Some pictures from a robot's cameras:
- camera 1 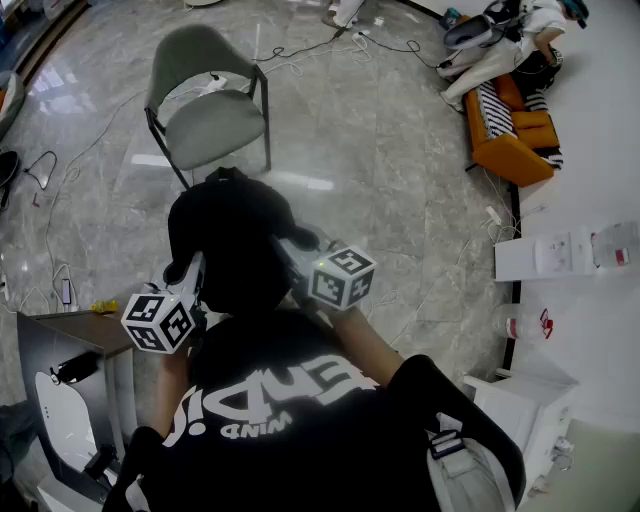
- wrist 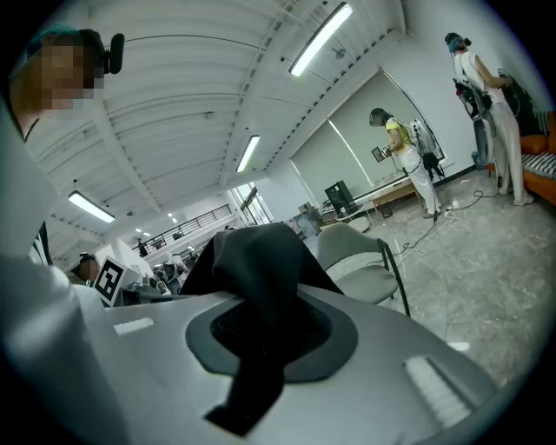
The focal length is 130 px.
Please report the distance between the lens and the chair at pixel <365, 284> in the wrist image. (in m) 0.66
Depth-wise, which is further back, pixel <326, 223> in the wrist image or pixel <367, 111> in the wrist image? pixel <326, 223> in the wrist image
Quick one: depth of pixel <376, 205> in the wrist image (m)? 2.27
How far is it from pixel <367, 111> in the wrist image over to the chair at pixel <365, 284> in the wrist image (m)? 3.47
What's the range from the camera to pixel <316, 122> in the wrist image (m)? 2.91
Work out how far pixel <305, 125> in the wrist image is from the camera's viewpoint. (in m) 3.12
